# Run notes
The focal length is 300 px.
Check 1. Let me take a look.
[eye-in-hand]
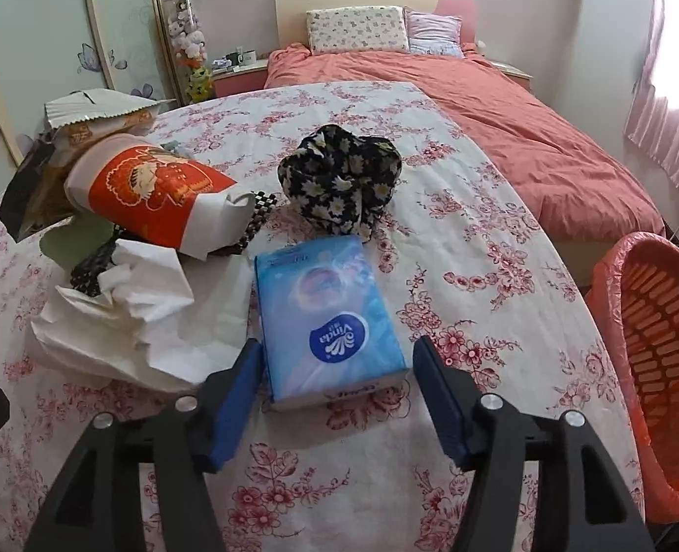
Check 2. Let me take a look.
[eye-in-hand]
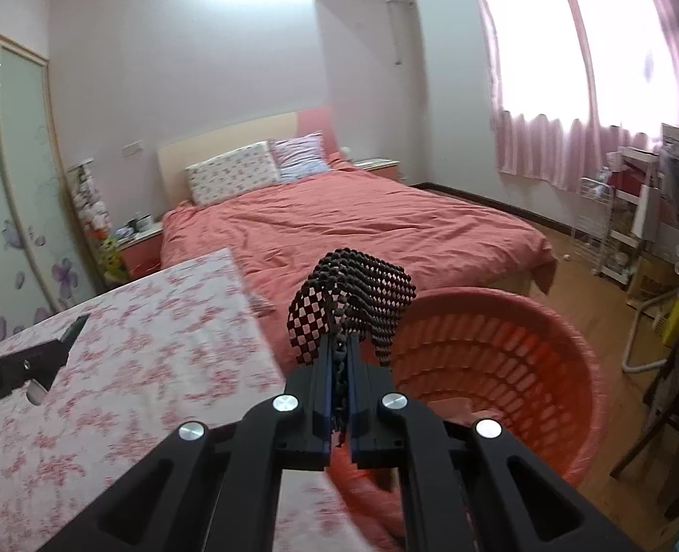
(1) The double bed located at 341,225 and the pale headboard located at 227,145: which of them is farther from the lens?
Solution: The pale headboard
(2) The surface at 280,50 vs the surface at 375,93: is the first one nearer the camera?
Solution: Yes
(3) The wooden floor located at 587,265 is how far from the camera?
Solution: About 60.0 inches
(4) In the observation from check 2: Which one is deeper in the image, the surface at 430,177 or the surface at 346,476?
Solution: The surface at 430,177
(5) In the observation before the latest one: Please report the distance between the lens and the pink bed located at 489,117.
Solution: About 36.9 inches
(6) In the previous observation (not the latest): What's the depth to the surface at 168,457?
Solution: About 2.1 inches
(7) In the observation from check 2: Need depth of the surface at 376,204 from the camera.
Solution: About 59.6 inches
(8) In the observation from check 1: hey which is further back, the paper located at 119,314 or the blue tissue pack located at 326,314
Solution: The blue tissue pack
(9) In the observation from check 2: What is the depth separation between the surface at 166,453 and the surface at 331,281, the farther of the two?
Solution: About 3.9 inches
